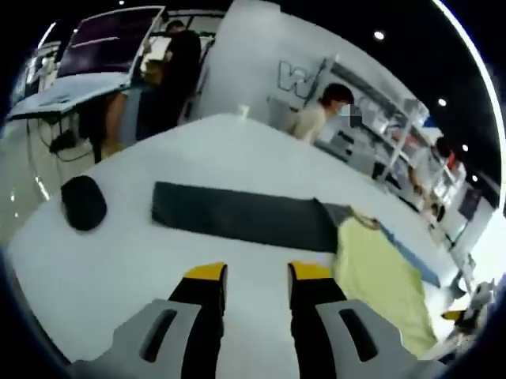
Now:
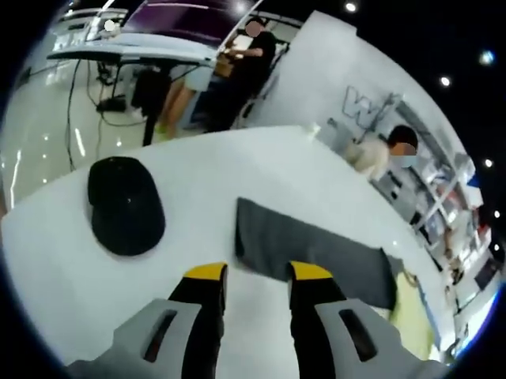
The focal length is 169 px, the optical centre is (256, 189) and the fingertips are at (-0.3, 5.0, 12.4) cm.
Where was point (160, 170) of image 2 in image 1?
[104, 180]
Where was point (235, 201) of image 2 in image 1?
[154, 185]
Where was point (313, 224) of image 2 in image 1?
[228, 189]
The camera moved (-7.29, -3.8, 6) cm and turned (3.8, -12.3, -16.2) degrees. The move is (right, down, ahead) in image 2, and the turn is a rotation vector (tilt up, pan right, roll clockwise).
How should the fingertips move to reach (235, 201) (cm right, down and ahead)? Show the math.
Same point in image 1: (154, 185)
Lens distortion: too large to triangulate
Estimated depth ≈ 19.7 cm
Right of the camera ≈ -2.6 cm
Down from the camera ≈ 1.4 cm
Offset = (right, down, depth) - fingertips = (-2.6, 1.4, 19.7) - (-0.3, 5.0, 12.4) = (-2.3, -3.6, 7.3) cm
If I closed now, would that point be between the fingertips? no
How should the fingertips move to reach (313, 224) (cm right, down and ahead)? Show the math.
Same point in image 1: (228, 189)
Lens distortion: too large to triangulate
Estimated depth ≈ 23.9 cm
Right of the camera ≈ 8.5 cm
Down from the camera ≈ 5.2 cm
Offset = (right, down, depth) - fingertips = (8.5, 5.2, 23.9) - (-0.3, 5.0, 12.4) = (8.8, 0.2, 11.5) cm
If I closed now, would that point be between the fingertips? no
